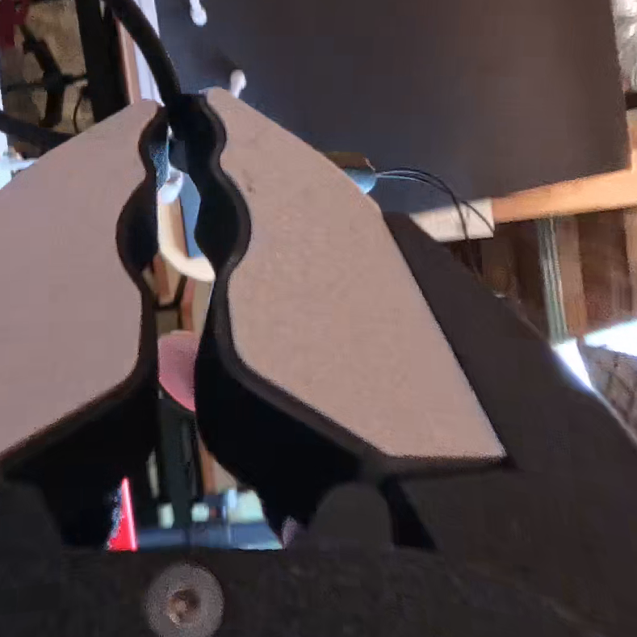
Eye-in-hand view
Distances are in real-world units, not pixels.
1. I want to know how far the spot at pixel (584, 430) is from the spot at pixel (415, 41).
489 millimetres or so.
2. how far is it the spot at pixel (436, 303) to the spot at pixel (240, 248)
25 millimetres or so.
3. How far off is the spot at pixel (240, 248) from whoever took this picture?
It's about 89 millimetres away.
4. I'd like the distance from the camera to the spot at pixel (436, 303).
Roughly 87 millimetres from the viewpoint.
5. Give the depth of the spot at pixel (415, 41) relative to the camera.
The camera is 505 millimetres from the spot at pixel (415, 41).
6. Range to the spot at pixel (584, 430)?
The spot at pixel (584, 430) sits about 78 millimetres away.
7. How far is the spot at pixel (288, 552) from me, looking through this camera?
Estimated at 60 millimetres.
